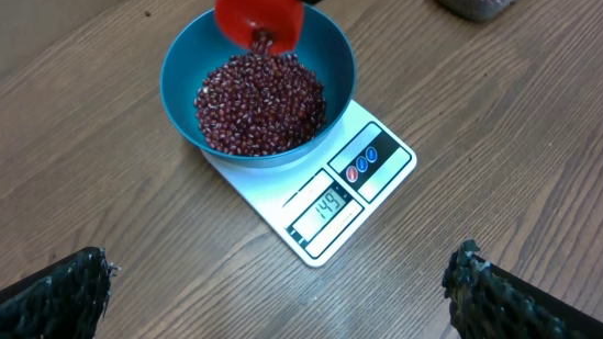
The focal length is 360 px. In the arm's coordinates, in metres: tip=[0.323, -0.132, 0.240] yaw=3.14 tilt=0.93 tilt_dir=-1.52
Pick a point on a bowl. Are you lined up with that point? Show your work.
Bowl: pixel (201, 48)
Where the gripper would land if lowered straight down: (299, 307)
Gap right in the picture ≈ -0.090 m
Gap up in the picture ≈ 0.226 m
Picture right, in the arm's axes = (cos(yaw), sin(yaw)) = (cos(3.14), sin(3.14)) = (-1.000, 0.002)
Picture up, in the arm's axes = (-sin(yaw), cos(yaw)) = (-0.002, -1.000)
Move = gap right × picture right + gap up × picture up = -0.090 × (-1.000, 0.002) + 0.226 × (-0.002, -1.000) = (0.090, -0.226) m
Target = tip + move = (0.323, -0.132) + (0.090, -0.226) = (0.413, -0.358) m
Distance to move = √(0.090² + (-0.226)²) = 0.243 m
Lined up (within 0.02 m)? 0.243 ≥ 0.02, so no
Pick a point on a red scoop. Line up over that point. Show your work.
Red scoop: pixel (257, 4)
Where the gripper would land if lowered straight down: (299, 307)
Gap right in the picture ≈ -0.022 m
Gap up in the picture ≈ 0.183 m
Picture right, in the arm's axes = (cos(yaw), sin(yaw)) = (cos(3.14), sin(3.14)) = (-1.000, 0.002)
Picture up, in the arm's axes = (-sin(yaw), cos(yaw)) = (-0.002, -1.000)
Move = gap right × picture right + gap up × picture up = -0.022 × (-1.000, 0.002) + 0.183 × (-0.002, -1.000) = (0.022, -0.183) m
Target = tip + move = (0.323, -0.132) + (0.022, -0.183) = (0.345, -0.315) m
Distance to move = √(0.022² + (-0.183)²) = 0.184 m
Lined up to begin with (within 0.02 m)? 0.184 ≥ 0.02, so no
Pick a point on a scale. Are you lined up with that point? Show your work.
Scale: pixel (316, 195)
Where the gripper would land if lowered straight down: (299, 307)
Gap right in the picture ≈ 0.018 m
Gap up in the picture ≈ 0.095 m
Picture right, in the arm's axes = (cos(yaw), sin(yaw)) = (cos(3.14), sin(3.14)) = (-1.000, 0.002)
Picture up, in the arm's axes = (-sin(yaw), cos(yaw)) = (-0.002, -1.000)
Move = gap right × picture right + gap up × picture up = 0.018 × (-1.000, 0.002) + 0.095 × (-0.002, -1.000) = (-0.018, -0.095) m
Target = tip + move = (0.323, -0.132) + (-0.018, -0.095) = (0.305, -0.227) m
Distance to move = √((-0.018)² + (-0.095)²) = 0.097 m
Lined up (within 0.02 m)? 0.097 ≥ 0.02, so no
